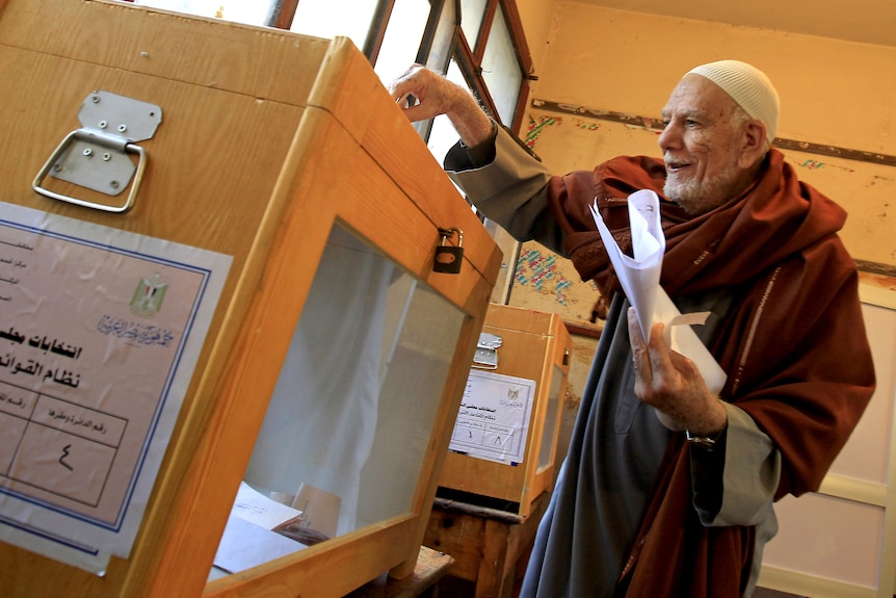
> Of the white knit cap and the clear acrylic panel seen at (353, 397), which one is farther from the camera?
white knit cap
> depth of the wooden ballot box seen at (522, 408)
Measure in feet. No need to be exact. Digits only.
8
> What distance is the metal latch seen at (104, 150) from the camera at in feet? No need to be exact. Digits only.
3
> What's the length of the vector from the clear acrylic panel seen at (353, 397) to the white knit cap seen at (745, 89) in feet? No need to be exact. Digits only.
3
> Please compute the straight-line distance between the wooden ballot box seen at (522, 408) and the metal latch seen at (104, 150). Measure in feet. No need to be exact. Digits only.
5
